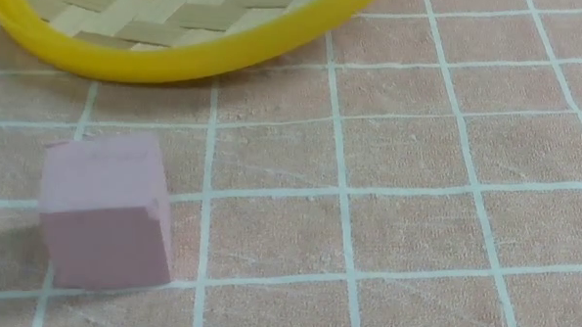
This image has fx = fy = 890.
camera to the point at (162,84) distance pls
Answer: 14.4 inches
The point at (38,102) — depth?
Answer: 14.1 inches
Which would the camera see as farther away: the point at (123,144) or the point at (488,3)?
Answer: The point at (488,3)
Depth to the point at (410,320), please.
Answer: 10.6 inches
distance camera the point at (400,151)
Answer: 13.0 inches
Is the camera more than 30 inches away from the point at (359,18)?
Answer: No
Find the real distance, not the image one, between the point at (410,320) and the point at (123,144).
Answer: 4.1 inches
